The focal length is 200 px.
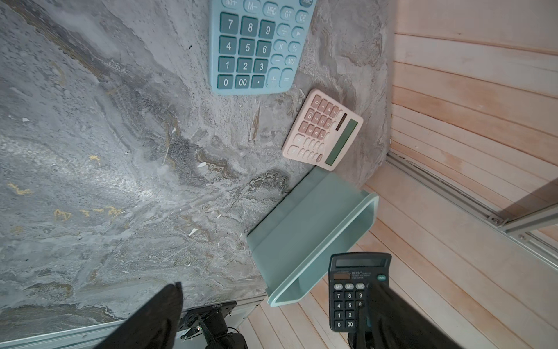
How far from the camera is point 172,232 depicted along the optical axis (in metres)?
0.32

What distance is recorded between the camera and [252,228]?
45.7cm

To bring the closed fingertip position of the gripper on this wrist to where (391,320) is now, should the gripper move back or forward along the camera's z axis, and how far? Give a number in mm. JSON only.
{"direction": "back", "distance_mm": 20}

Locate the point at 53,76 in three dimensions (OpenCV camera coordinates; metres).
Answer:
(-0.172, -0.075, 0.152)

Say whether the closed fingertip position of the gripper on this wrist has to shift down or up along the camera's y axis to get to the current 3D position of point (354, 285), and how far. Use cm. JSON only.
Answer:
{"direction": "down", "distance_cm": 13.6}

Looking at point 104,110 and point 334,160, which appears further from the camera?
point 334,160

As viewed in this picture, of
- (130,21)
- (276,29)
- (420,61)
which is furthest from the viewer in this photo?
(420,61)

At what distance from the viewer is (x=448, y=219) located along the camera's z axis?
640 mm

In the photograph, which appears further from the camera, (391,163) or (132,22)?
(391,163)

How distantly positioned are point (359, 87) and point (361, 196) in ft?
0.66

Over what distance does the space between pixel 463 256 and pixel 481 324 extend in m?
0.17

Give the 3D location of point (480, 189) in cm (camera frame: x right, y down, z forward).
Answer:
(59.2, 2.8, 55.9)

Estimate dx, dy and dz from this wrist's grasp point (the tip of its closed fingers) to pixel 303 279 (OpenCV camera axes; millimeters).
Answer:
(80, 205, 432)

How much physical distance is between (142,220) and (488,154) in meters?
0.71

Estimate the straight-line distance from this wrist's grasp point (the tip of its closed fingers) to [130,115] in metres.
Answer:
0.21

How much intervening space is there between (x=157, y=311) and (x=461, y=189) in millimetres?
849

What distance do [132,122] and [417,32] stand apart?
47.9 centimetres

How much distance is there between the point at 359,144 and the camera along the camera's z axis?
21.09 inches

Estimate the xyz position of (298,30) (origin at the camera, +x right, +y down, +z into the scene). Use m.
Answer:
(0.028, -0.159, 0.225)

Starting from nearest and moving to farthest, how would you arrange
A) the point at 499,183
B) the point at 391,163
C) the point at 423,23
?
the point at 423,23 < the point at 499,183 < the point at 391,163

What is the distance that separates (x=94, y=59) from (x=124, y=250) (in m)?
0.23

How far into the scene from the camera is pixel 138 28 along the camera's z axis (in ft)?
0.54

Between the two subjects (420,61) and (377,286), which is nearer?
(377,286)

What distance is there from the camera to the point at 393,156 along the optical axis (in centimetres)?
74.5

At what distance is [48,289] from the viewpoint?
0.811 feet

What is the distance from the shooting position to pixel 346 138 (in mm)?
397

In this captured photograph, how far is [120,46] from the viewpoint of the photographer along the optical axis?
0.16 metres
